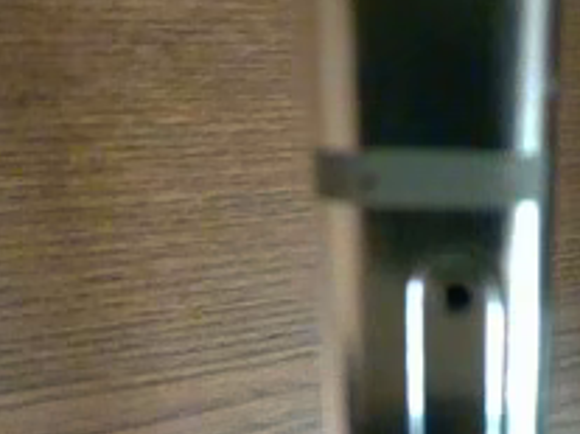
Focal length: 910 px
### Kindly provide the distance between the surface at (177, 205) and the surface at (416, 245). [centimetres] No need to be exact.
Best guess: 10 centimetres.

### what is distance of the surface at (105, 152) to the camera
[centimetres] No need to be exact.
Looks like 15 centimetres.

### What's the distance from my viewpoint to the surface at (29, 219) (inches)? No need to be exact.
About 6 inches.

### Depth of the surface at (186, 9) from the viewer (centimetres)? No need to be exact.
About 15 centimetres from the camera.

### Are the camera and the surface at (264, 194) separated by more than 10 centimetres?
Yes.

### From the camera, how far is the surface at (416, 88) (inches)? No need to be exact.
2 inches, roughly.

